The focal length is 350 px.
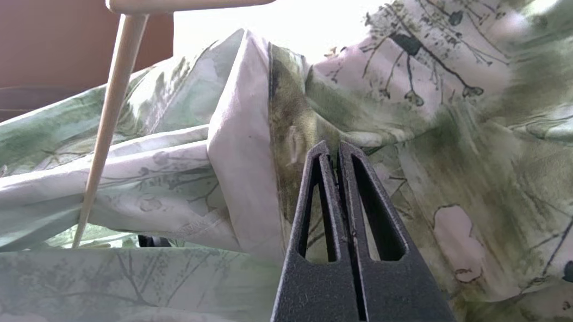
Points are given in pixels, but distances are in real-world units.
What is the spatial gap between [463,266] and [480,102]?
0.305 feet

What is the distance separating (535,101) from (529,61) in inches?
0.87

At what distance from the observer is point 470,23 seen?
0.191 m

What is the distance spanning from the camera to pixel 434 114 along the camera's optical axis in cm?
19.5

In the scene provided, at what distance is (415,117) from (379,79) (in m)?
0.030

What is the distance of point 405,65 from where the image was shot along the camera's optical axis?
19.8 centimetres

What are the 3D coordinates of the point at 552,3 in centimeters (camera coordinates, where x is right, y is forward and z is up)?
(13.4, 16.9, 8.0)

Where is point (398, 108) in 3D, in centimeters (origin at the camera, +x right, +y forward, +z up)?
(6.5, 19.9, 3.0)

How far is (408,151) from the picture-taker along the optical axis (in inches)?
7.94

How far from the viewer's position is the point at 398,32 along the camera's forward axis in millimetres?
198

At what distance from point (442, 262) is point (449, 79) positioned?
0.105 meters

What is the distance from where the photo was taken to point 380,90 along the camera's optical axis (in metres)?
0.201

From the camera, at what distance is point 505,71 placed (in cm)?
18.4

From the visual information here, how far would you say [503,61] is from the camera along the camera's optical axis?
0.185 m

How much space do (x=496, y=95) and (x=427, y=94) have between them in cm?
3.7

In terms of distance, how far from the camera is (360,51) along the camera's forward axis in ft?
0.658

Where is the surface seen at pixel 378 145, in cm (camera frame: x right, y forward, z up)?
(5.3, 20.1, 0.9)
